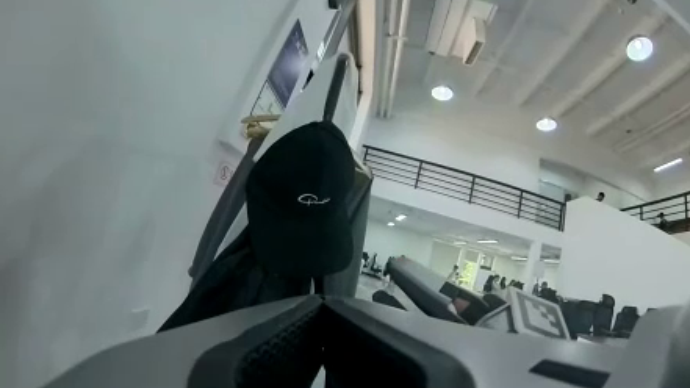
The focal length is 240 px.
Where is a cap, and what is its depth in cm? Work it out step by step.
Position in the image: (299, 185)
Opposite edges: (300, 127), (300, 276)
Apparent size = 276 − 127 = 149 px
Physical size ≈ 22.1 cm
Depth = focal length × physical size ÷ apparent size = 240 × 22.1 ÷ 149 = 35.6 cm
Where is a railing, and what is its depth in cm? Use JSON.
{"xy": [398, 168], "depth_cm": 647.6}
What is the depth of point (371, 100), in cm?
600.7
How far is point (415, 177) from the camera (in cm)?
635.3
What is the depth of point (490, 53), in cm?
476.1
